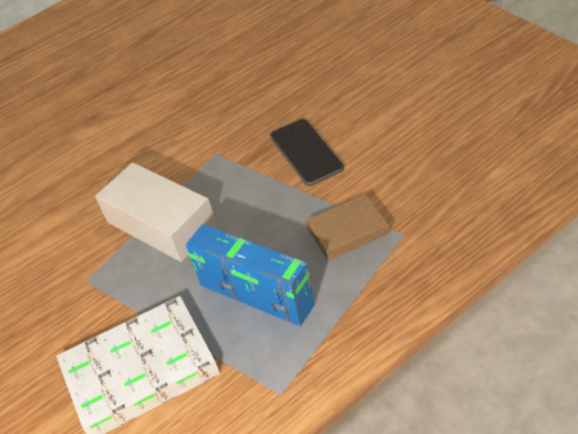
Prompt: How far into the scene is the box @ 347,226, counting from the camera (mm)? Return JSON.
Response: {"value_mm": 1132}

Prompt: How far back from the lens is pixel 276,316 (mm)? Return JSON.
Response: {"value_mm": 1065}

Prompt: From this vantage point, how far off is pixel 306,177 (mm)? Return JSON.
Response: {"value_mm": 1232}

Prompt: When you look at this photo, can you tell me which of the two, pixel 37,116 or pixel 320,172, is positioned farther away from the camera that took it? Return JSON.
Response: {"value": "pixel 37,116"}

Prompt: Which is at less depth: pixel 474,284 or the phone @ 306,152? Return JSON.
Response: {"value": "pixel 474,284"}

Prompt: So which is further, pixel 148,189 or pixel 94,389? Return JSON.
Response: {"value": "pixel 148,189"}

